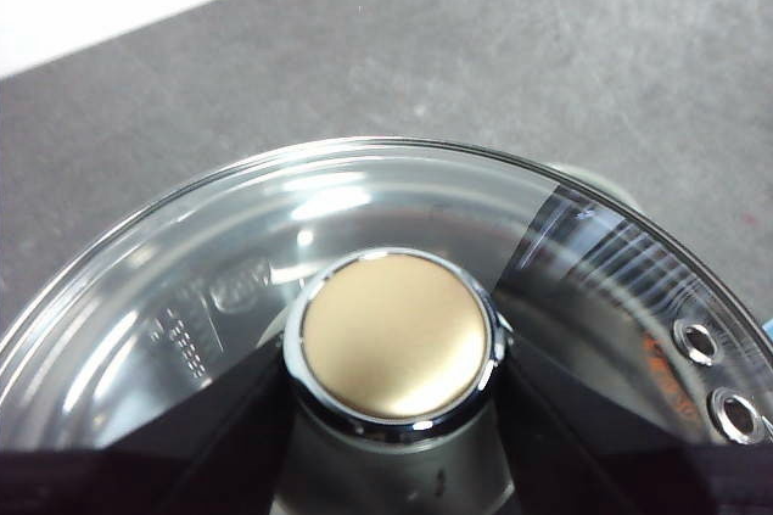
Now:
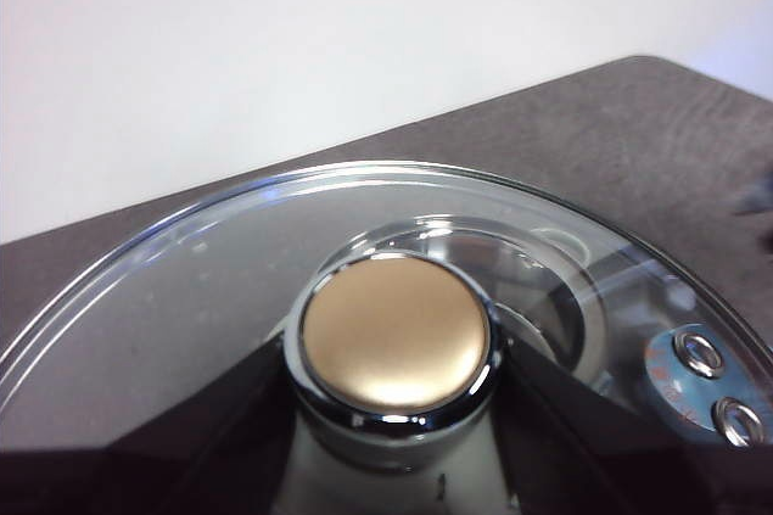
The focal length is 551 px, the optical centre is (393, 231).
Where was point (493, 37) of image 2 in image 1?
out of view
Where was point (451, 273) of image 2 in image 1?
moved
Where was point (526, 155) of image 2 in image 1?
[428, 30]
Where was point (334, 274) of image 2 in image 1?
moved
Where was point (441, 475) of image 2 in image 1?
moved
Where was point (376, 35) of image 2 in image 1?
out of view
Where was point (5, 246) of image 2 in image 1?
out of view
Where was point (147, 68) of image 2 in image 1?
out of view
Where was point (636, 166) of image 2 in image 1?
[582, 36]
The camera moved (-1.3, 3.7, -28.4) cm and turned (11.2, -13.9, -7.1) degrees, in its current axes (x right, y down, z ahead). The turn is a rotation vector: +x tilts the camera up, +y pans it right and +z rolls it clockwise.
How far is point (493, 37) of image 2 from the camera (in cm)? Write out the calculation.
Match in image 1: out of view, so can't triangulate
Estimated depth: about 92.9 cm
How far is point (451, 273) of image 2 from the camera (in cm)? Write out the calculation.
Match in image 1: it moved, so can't triangulate
Estimated depth: about 11.1 cm
